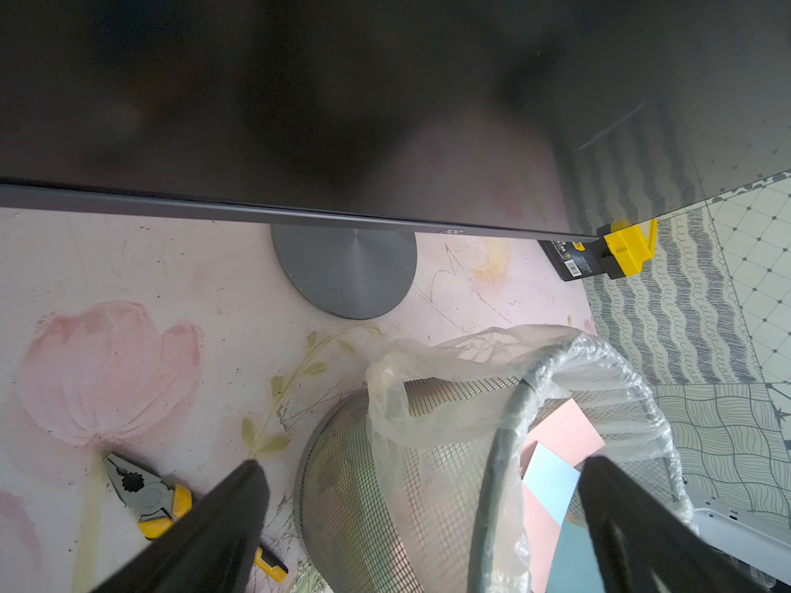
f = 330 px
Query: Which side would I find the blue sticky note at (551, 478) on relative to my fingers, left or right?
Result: Right
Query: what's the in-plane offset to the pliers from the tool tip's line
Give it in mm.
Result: 203 millimeters left and 164 millimeters down
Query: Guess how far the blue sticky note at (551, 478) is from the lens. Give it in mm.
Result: 266 millimeters
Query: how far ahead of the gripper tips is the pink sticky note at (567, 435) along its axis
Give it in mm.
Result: 128 millimeters
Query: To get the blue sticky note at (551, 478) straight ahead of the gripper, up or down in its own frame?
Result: Down
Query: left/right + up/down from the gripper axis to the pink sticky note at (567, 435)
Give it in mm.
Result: 116 millimeters right and 133 millimeters down
